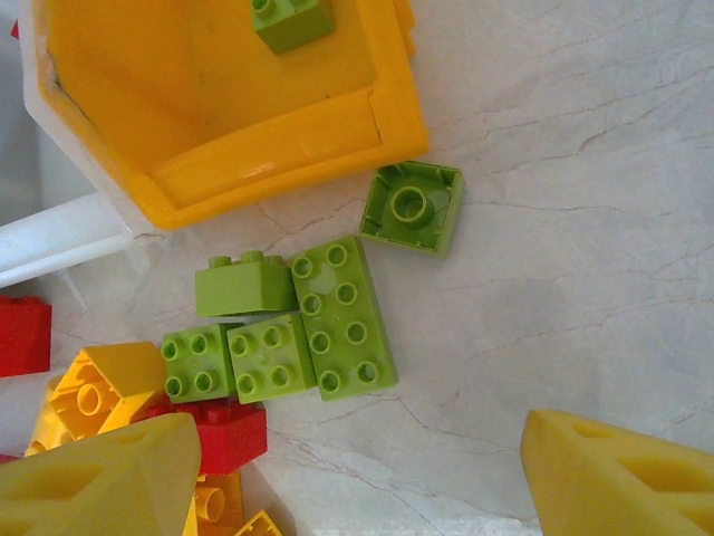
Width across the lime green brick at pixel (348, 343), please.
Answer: 0.03 m
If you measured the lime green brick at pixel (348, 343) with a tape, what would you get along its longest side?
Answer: 0.06 m
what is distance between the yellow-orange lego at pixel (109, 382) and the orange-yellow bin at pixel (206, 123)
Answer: 0.13 m
